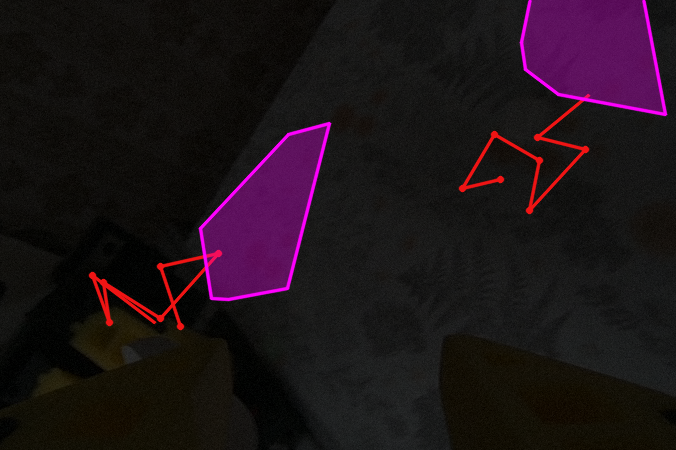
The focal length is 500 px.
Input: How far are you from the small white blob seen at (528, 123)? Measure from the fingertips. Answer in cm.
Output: 39.4
